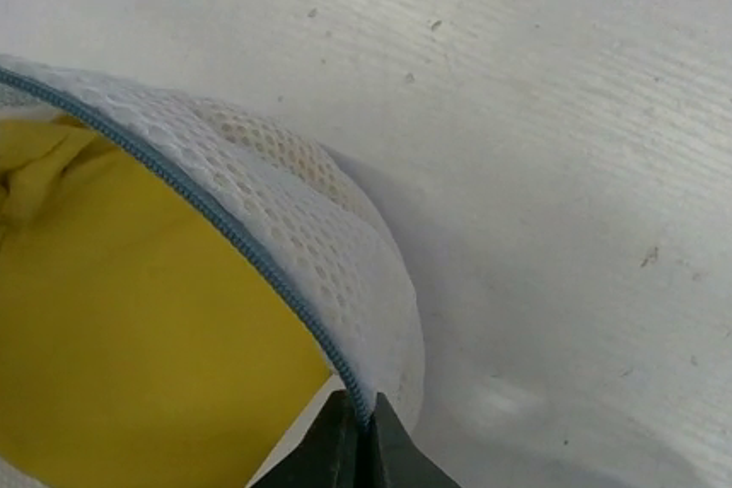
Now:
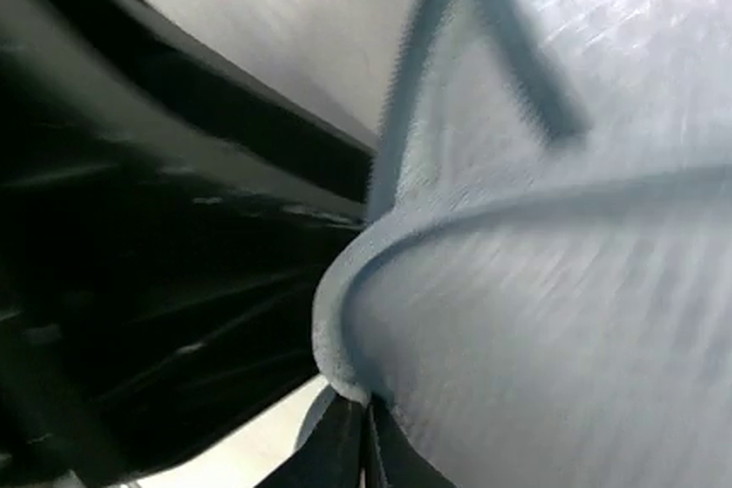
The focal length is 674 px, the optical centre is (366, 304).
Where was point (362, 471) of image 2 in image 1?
on the gripper
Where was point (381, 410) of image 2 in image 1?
moved
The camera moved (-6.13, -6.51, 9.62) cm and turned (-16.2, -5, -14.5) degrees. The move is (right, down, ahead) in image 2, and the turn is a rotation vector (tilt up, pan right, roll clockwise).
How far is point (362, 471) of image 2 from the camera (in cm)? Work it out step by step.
Same point in image 1: it moves with the camera, so can't triangulate
Depth ≈ 10.3 cm
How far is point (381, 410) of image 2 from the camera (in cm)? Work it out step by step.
Same point in image 1: it moved, so can't triangulate
Depth ≈ 12.9 cm
